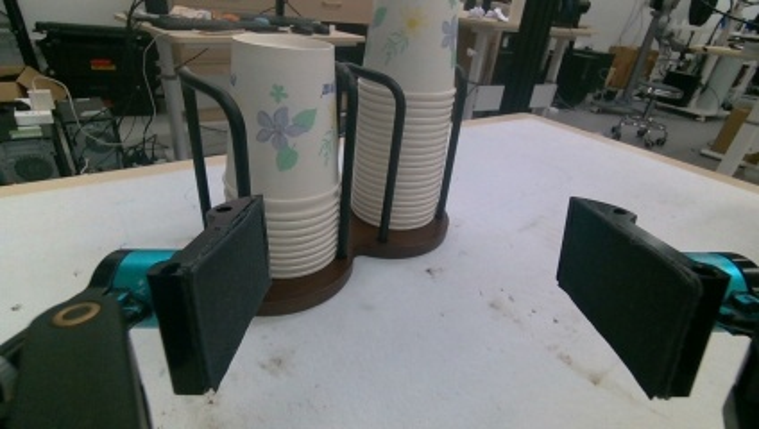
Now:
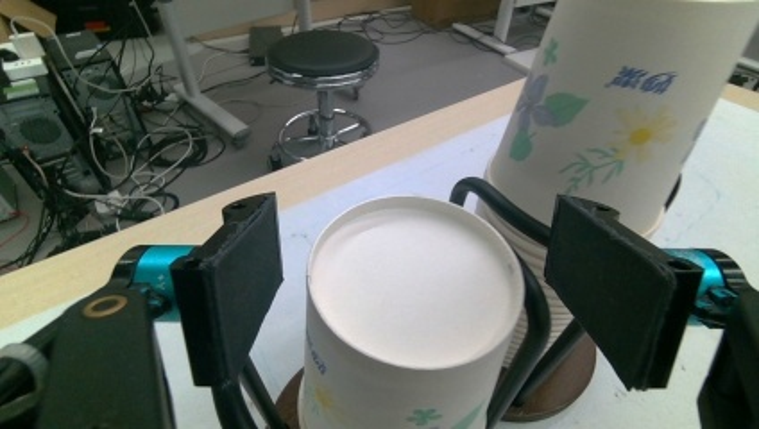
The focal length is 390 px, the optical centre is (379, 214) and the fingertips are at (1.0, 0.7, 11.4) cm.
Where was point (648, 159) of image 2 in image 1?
[419, 38]
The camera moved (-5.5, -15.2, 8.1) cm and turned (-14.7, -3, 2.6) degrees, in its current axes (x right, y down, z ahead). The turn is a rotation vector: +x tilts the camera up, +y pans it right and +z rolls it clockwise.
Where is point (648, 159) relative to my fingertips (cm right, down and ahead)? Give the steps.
Match in image 1: (419, 38)
Lens distortion: small
Without the rotation = (419, 38) rotated by (14.7, 3, -2.6) degrees = (437, -106)
Disparity in y = -106 - 159 = -265 px
Pixels from centre = -106 - 214 = -320 px
Depth = (focal length × move down - pixels from centre × move ahead) / disparity = (390 × (-15.2) - (-320) × 8.1) / (-265) = (-5928 - (-2592)) / (-265) = -3336 / (-265) = 12.6 cm
Right of the camera = (x - centre x) × depth / focal length = (648 - 379) × 12.6 / 390 = 8.7 cm
Down from the camera = (y - centre y) × depth / focal length = (159 - 214) × 12.6 / 390 = -1.8 cm
From the fingertips = (right, down, depth) - fingertips = (8.7, -1.8, 12.6) - (1.0, 0.7, 11.4) = (7.7, -2.5, 1.2) cm
If I closed now, would that point be between the fingertips? no
